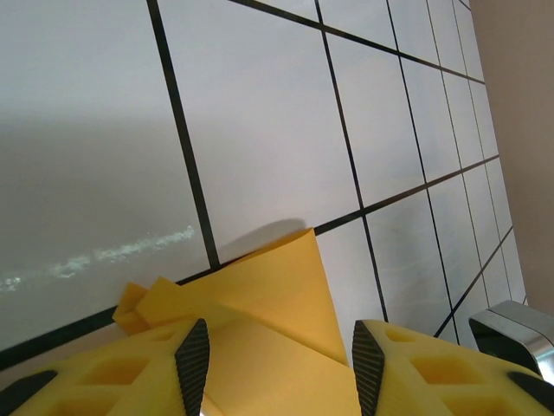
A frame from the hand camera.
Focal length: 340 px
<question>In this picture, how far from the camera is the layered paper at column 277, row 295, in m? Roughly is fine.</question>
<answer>0.13</answer>
